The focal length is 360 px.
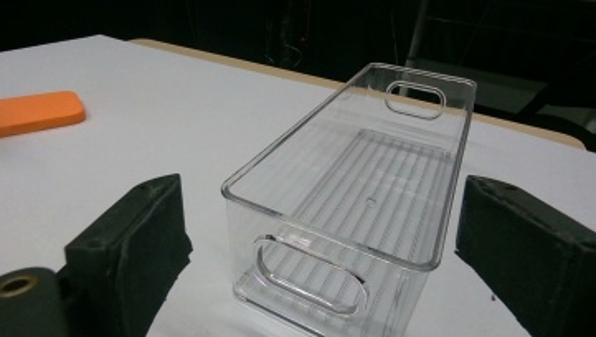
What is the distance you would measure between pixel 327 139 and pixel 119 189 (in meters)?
0.169

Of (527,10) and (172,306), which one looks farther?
(527,10)

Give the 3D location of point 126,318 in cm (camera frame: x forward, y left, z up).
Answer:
(6.5, 3.2, -2.8)

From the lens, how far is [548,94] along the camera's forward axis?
640 millimetres

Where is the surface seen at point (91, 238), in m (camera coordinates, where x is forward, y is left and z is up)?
(0.063, 0.037, -0.013)

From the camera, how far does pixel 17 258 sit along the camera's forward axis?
21.4cm

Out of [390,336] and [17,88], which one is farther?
[17,88]

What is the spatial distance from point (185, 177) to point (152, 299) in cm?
23.2

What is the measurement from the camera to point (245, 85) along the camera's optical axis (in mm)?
494

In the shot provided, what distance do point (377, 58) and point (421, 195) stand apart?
170.2 centimetres

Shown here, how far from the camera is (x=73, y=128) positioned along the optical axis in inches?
14.09

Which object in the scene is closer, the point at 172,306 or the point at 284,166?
the point at 172,306

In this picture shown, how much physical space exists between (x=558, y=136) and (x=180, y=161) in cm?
47.8

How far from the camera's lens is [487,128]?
427mm

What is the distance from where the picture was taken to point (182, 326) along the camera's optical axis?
0.186 metres

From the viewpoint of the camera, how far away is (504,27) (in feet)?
5.243

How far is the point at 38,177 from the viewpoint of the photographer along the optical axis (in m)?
0.284
